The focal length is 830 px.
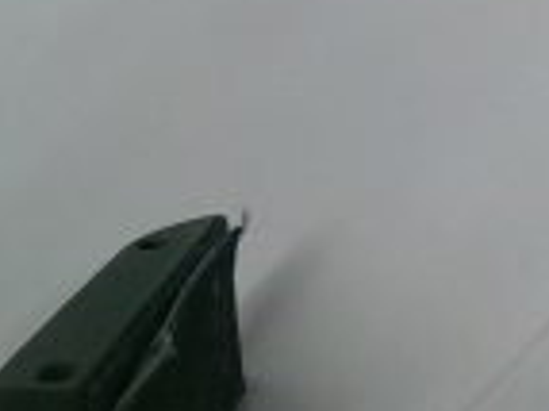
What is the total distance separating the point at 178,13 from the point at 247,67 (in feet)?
0.052

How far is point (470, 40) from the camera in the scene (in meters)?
0.122

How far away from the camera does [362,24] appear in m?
0.128

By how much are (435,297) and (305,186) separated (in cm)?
2.5

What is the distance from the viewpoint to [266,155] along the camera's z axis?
123mm

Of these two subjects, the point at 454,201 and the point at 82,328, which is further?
the point at 454,201

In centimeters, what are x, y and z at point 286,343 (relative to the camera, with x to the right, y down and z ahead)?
(0.2, 1.8, 11.0)

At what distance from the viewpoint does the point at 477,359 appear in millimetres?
101

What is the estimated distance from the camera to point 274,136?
0.124m

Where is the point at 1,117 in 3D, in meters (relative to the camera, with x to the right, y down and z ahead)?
(-0.040, -0.013, 0.136)

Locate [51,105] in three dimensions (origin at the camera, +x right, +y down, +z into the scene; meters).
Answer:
(-0.033, -0.015, 0.135)

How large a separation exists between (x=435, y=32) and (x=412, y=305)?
0.142 ft

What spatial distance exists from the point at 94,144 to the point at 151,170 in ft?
0.035

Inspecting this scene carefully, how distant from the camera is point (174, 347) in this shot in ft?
0.257

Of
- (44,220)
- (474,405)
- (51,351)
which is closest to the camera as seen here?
(51,351)

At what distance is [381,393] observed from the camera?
0.103 metres

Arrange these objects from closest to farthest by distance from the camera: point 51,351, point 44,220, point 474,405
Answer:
1. point 51,351
2. point 474,405
3. point 44,220

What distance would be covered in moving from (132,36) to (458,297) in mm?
67

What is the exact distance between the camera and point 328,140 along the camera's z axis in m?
0.121

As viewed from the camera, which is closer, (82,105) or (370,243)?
(370,243)

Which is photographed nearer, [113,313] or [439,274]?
[113,313]

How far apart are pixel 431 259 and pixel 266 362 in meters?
0.025

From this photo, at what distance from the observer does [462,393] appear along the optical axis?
10.0 cm
